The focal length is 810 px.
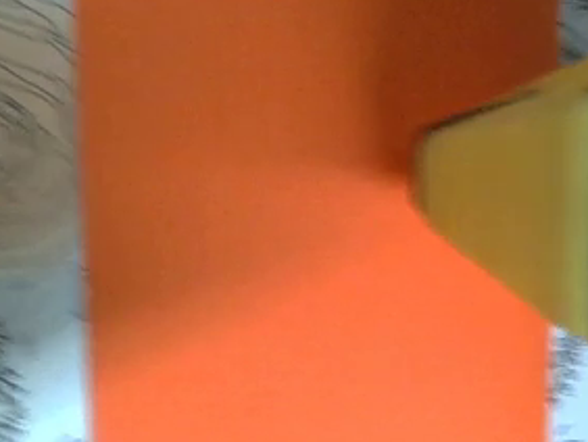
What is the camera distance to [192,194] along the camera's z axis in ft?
0.447

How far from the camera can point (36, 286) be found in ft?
0.412

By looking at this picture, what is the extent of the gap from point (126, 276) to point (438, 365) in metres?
0.067

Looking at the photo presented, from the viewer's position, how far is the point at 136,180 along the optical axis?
0.132m

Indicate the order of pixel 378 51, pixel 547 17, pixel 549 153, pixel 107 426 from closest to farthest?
pixel 549 153
pixel 107 426
pixel 378 51
pixel 547 17

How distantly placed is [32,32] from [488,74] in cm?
8.8

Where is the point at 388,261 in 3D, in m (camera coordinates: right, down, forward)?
(0.018, 0.008, 0.155)

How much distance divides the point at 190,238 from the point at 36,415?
3.6cm

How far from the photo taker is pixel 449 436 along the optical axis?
0.539 feet

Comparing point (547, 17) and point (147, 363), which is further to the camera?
point (547, 17)

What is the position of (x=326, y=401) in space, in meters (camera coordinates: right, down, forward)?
(0.006, 0.034, 0.150)

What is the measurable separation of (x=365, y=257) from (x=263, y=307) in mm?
23

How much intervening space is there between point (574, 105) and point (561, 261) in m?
0.021

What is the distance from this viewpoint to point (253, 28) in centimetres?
13.9

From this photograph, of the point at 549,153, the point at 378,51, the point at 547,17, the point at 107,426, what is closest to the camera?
the point at 549,153

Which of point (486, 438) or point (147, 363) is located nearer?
point (147, 363)

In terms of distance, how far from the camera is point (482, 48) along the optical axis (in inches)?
6.46

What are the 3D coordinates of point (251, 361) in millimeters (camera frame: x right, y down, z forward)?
(-7, 25, 142)

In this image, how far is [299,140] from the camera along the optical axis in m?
0.144

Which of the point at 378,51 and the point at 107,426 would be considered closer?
the point at 107,426

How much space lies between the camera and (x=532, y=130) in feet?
0.356

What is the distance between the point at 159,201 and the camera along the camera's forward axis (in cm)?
13.4

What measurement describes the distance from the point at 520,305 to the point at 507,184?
64 mm
